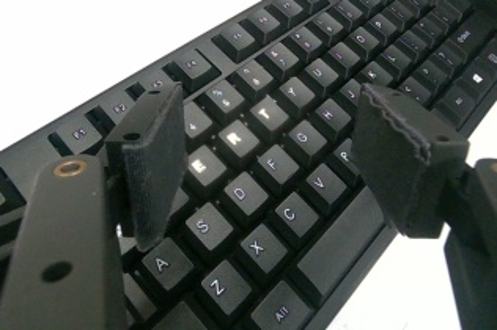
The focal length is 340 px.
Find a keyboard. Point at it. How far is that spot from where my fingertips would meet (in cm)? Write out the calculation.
Where the fingertips would meet: at (262, 126), depth ≈ 10.8 cm
Keyboard: at (387, 19), depth ≈ 19.3 cm
Ahead = object depth − fingertip depth = 19.3 − 10.8 = 8.5 cm
Right of the fingertips ≈ 7.5 cm
Down from the fingertips ≈ -6.5 cm
Distance = √(ahead² + right² + down²) = √(8.5² + 7.5² + (-6.5)²) = 13.1 cm
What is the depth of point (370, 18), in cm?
19.8
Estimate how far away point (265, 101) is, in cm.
15.2
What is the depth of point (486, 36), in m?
0.20
